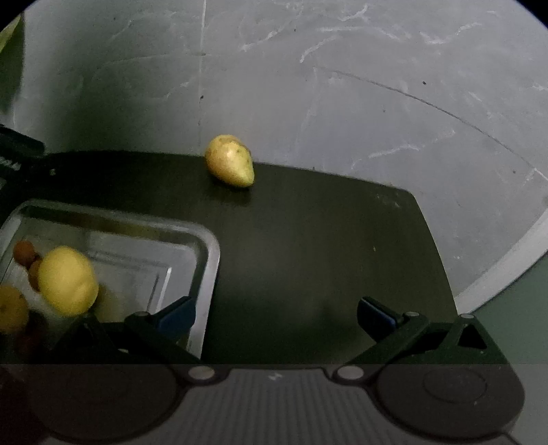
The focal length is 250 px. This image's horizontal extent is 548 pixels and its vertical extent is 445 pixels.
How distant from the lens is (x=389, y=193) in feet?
1.081

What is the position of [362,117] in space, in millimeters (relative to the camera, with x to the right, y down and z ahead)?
(110, -145, 279)

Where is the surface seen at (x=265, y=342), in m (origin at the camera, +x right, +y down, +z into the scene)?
(-0.008, 0.088, 0.189)

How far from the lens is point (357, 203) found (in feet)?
1.001

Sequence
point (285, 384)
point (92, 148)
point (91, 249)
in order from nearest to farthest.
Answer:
point (285, 384)
point (91, 249)
point (92, 148)

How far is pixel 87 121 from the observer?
269 mm

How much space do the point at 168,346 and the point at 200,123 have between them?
0.294 metres

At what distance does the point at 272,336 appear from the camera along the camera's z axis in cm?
19.3

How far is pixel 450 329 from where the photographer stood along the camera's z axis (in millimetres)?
70

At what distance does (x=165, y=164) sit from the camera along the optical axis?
0.298 metres

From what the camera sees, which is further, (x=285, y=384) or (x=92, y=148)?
(x=92, y=148)

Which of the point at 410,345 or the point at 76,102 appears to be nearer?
the point at 410,345

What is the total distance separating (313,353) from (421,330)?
0.133 m

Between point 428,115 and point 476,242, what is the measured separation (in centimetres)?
38.0

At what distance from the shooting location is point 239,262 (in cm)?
23.2

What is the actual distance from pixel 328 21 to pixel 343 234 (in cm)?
23.8

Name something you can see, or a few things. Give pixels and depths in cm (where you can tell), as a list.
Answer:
- grey scratched floor (342,86): 25.0 cm
- large yellow fruit (67,279): 13.7 cm
- yellow pear-shaped fruit (230,165): 25.2 cm
- metal tray (209,253): 20.9 cm
- dark mat (326,247): 25.8 cm
- pale band (507,267)

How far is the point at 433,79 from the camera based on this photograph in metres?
0.220
